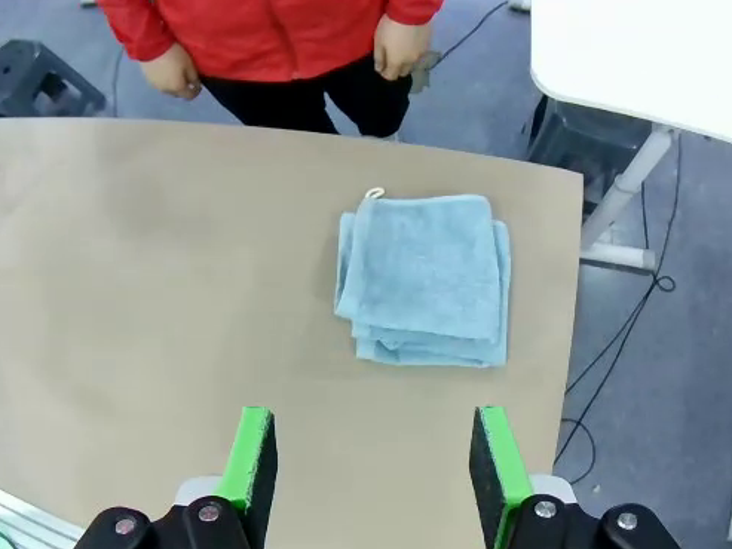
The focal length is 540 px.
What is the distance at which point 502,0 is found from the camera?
187.5cm

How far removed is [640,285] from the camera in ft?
4.96

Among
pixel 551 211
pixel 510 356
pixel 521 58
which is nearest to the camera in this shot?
pixel 510 356

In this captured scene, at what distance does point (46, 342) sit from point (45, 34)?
87.79 inches

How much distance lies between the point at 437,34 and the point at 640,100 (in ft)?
4.25

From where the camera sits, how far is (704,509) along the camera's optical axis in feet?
4.24

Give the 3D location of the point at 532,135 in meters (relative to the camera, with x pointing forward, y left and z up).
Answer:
(1.634, -0.532, 0.448)

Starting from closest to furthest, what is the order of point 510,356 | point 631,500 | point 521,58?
point 510,356, point 631,500, point 521,58

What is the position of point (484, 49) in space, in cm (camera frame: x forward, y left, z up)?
(182.4, -43.5, 82.6)

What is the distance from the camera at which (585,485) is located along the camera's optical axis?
1357 millimetres

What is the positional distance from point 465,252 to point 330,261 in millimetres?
169

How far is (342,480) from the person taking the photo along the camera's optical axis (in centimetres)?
59.1

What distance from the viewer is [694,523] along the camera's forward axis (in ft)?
4.21

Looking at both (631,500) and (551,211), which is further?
(631,500)

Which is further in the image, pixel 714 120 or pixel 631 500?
pixel 631 500

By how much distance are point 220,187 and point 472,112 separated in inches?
49.20

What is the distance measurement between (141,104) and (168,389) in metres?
1.61

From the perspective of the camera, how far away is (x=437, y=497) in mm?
575

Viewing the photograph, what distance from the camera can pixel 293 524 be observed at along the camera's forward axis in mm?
580

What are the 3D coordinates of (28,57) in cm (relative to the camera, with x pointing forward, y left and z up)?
(149.5, 115.6, 76.9)

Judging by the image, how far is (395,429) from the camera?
0.60m

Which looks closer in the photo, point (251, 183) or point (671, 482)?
point (251, 183)

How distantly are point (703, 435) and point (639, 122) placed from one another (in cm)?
94.4
